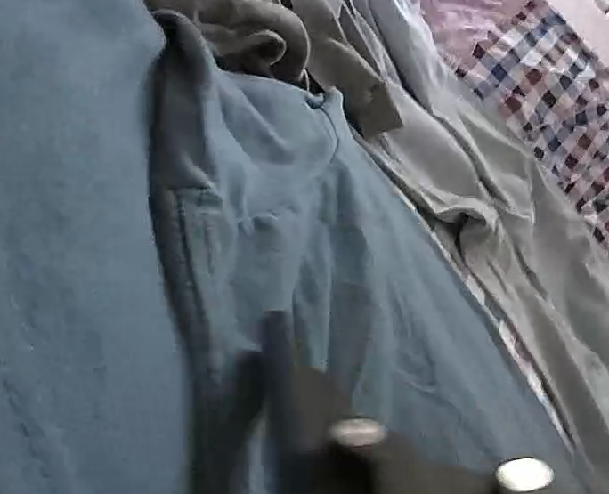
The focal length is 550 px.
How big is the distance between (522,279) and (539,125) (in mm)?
372

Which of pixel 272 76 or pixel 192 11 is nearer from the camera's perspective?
pixel 192 11

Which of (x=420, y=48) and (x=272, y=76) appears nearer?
(x=272, y=76)

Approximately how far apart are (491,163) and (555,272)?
0.586ft

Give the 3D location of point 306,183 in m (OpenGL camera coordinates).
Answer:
(0.001, 0.025, -0.216)

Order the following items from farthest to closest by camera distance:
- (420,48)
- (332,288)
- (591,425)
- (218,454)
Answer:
(420,48)
(591,425)
(332,288)
(218,454)

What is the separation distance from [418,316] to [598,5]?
4.401 ft

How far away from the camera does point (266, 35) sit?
25.4 centimetres

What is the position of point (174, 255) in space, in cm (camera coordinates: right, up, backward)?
(-2.8, -0.2, -11.7)

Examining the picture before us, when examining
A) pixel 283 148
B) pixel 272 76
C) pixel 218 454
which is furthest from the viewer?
pixel 272 76

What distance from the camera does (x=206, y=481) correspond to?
0.342 feet

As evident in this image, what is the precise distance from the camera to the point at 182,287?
0.115 meters

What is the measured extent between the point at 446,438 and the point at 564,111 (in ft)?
2.683

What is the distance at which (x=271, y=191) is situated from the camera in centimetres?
19.3

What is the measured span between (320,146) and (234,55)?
0.198 feet

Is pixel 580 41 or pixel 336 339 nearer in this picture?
pixel 336 339

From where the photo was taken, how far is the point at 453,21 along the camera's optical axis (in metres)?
0.805

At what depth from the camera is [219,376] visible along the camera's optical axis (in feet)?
0.370

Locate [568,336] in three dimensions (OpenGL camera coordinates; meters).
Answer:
(0.297, -0.104, -0.560)

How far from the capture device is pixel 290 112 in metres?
0.250

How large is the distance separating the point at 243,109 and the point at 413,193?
27.9cm

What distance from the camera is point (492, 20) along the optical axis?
2.753 ft

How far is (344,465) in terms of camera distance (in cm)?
7.7
